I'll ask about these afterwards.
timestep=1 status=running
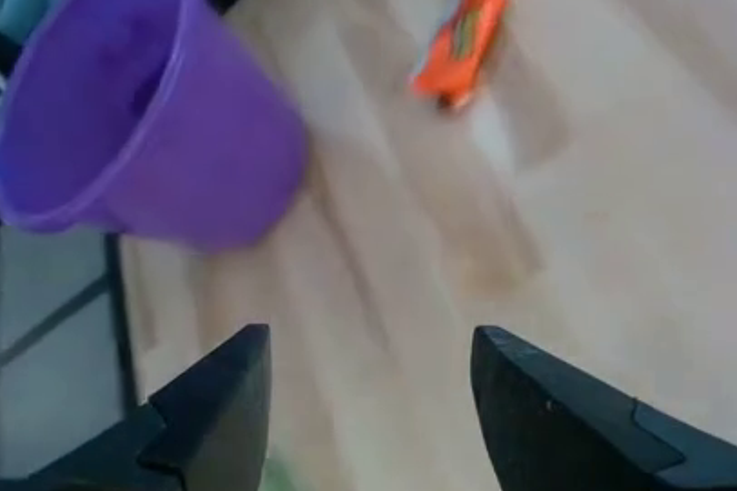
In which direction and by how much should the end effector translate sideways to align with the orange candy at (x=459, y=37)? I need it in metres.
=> right 0.058 m
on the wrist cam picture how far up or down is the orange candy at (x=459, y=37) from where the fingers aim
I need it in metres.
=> up 0.057 m
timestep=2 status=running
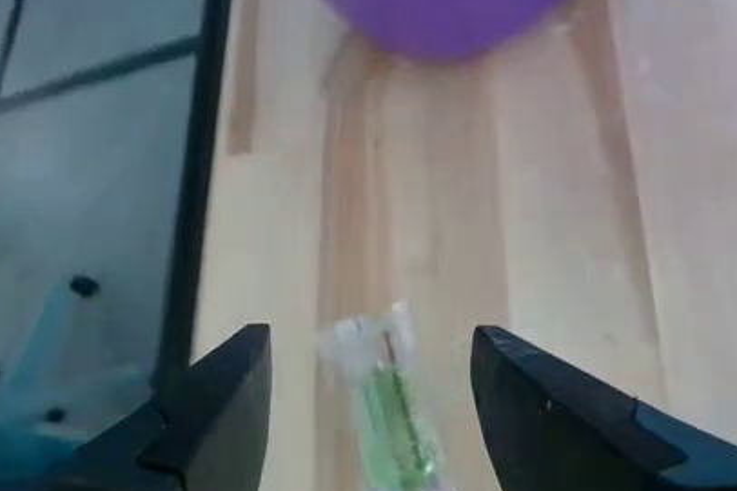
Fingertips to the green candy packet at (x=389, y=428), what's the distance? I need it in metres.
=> 0.114 m
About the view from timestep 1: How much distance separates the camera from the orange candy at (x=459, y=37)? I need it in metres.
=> 0.319 m
